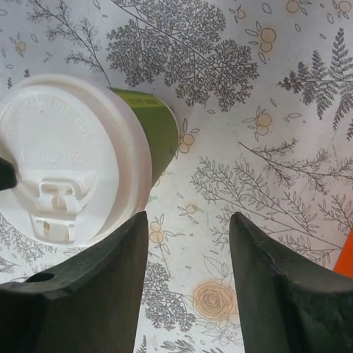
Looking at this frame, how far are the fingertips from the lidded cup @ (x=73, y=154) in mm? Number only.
61
